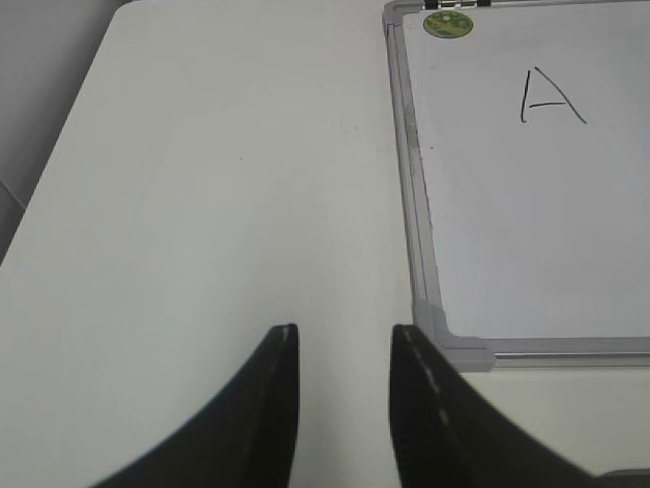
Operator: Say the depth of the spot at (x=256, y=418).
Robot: Approximately 8.1 cm.
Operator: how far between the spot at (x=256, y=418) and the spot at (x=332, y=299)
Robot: I'd say 30.7 cm.
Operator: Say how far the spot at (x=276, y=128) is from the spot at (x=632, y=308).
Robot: ~34.1 cm
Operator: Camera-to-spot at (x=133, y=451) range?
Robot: I'd estimate 33.1 cm.
